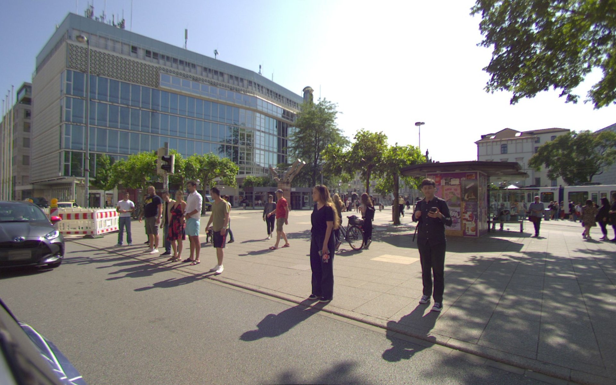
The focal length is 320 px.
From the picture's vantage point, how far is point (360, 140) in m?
15.7

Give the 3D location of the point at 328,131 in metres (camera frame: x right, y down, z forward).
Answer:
(4.72, -11.07, 60.29)

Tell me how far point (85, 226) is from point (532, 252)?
2045 centimetres

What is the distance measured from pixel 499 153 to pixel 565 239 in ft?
249

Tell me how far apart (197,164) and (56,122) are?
40.7 metres

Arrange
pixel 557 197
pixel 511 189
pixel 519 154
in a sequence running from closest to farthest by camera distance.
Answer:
pixel 511 189 < pixel 557 197 < pixel 519 154

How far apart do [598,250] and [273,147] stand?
2841 inches

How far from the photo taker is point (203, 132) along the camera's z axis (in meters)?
65.6

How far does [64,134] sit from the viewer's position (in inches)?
1967

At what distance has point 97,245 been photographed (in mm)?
10939

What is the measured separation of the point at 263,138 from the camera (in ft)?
249

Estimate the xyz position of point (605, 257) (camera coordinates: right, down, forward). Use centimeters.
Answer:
(764, 162, 809)

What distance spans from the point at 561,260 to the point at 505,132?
86181 millimetres

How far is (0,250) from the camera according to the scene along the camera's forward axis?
660 cm

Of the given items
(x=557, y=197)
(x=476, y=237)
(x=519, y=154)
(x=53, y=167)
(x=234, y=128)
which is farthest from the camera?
(x=519, y=154)

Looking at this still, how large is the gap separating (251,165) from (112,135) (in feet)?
89.6

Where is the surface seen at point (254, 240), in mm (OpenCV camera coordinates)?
(-1838, 1793, 12090)

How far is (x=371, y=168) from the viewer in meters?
16.1

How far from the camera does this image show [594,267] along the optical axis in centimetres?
701

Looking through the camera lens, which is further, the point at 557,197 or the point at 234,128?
the point at 234,128

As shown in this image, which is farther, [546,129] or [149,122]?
[546,129]

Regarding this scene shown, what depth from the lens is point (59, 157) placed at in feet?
169

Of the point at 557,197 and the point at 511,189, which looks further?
the point at 557,197
